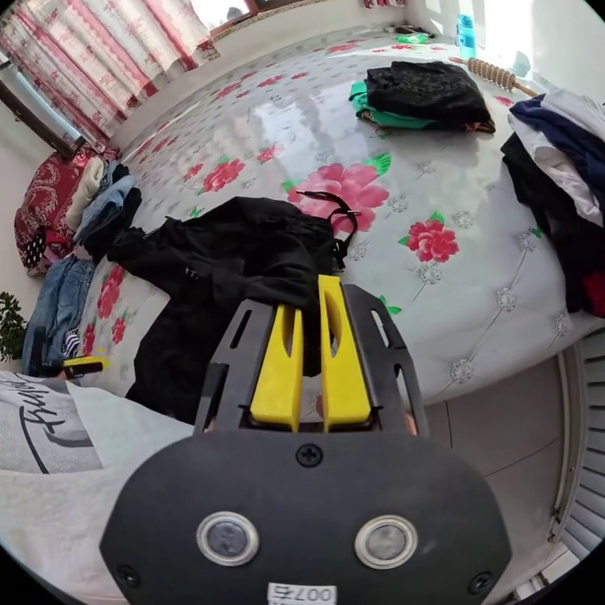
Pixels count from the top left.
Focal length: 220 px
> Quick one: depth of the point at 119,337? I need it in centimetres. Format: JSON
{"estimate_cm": 48.9}
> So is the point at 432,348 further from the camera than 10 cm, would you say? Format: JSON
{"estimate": true}
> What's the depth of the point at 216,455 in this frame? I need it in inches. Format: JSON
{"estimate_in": 1.8}
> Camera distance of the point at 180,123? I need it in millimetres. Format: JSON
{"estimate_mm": 998}
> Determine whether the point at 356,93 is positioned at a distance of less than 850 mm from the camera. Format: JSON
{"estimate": true}
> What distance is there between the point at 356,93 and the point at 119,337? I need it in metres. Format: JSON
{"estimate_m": 0.891}
